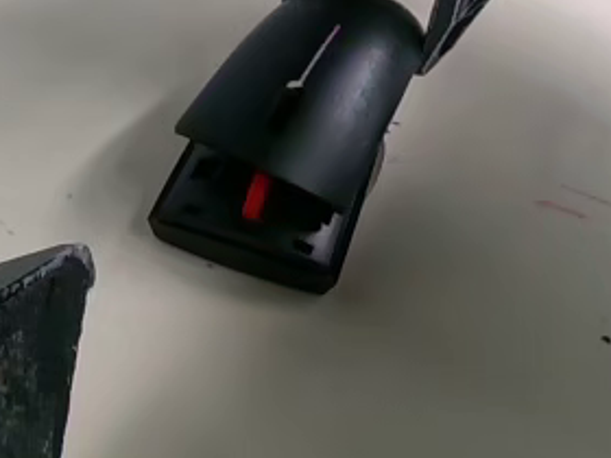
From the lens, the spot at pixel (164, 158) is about 28.6 centimetres away.
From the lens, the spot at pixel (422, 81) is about 37.6 centimetres away.
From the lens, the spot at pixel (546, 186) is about 32.6 centimetres away.
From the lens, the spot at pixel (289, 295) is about 24.2 centimetres away.
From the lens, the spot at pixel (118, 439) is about 18.9 centimetres away.
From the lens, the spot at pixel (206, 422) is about 19.9 centimetres away.
